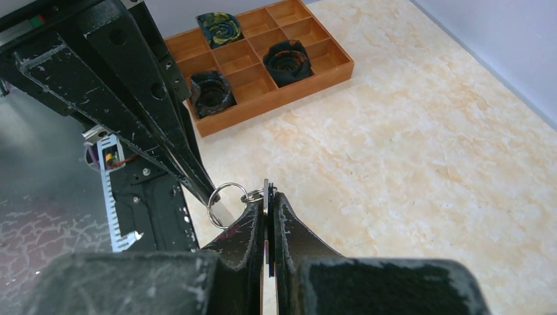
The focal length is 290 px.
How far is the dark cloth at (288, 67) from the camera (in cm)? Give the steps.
Physical size ≈ 8.7 cm
Opposite edges: (279, 42), (294, 82)
Apparent size = √((294 - 279)² + (82 - 42)²) = 43 px
Distance = focal length × physical size / apparent size = 290 × 8.7 / 43 = 58.7 cm
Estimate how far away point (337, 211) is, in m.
0.48
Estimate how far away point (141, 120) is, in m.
0.16
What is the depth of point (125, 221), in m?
0.48
